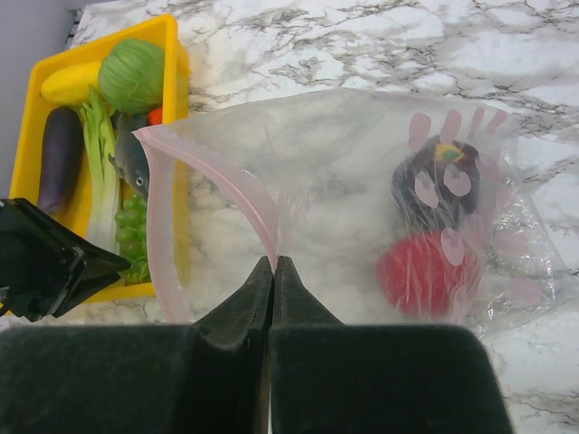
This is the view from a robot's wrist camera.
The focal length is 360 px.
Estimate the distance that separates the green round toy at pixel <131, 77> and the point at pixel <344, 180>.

Roughly 290 millimetres

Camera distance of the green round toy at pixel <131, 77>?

Roughly 434 millimetres

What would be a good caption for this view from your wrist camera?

A gripper reaches over a clear bag holding a red item and a dark item, beside a yellow bin of colourful produce.

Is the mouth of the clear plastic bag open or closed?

Open

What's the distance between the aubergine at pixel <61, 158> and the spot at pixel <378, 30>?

Roughly 458 millimetres

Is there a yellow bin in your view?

Yes, at the upper left

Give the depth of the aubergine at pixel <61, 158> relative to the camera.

Roughly 490 millimetres

